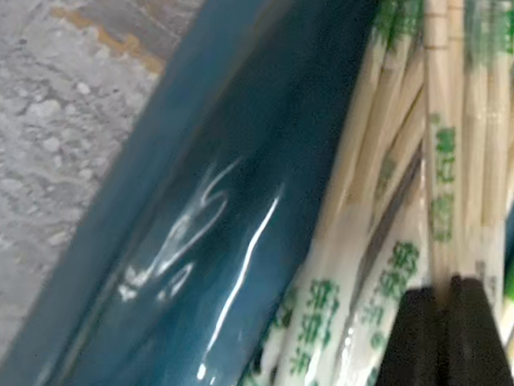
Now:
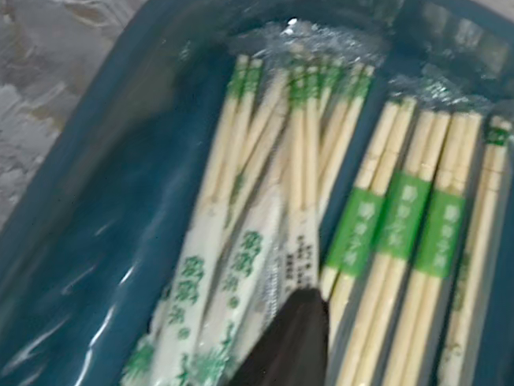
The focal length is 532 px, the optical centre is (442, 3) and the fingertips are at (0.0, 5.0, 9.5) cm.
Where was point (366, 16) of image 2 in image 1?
out of view
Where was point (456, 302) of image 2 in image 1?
out of view
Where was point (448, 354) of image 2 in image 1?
out of view
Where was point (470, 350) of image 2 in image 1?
out of view
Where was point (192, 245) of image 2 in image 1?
[322, 260]
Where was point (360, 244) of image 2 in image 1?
out of view
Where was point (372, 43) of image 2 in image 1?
out of view
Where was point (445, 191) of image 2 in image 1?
out of view
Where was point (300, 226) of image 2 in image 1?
[481, 247]
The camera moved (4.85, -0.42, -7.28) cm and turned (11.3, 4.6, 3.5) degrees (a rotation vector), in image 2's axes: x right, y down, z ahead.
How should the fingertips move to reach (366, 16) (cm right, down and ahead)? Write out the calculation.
Same point in image 1: out of view, so can't triangulate
Estimated depth ≈ 18.2 cm
Right of the camera = (x - centre x) × depth / focal length = (366 - 442) × 18.2 / 532 = -2.6 cm
Down from the camera = (y - centre y) × depth / focal length = (16 - 3) × 18.2 / 532 = 0.4 cm
From the fingertips = (right, down, depth) - fingertips = (-2.6, 0.4, 18.2) - (0.0, 5.0, 9.5) = (-2.6, -4.6, 8.7) cm
If I closed now, would that point be between the fingertips? no
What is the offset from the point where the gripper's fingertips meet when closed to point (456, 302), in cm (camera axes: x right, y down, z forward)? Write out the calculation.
Same point in image 1: out of view, so can't triangulate
Estimated depth ≈ 18.9 cm
Right of the camera ≈ 0.5 cm
Down from the camera ≈ 9.9 cm
From the fingertips = (right, down, depth) - fingertips = (0.5, 9.9, 18.9) - (0.0, 5.0, 9.5) = (0.5, 4.9, 9.4) cm
If I closed now, would that point be between the fingertips? no
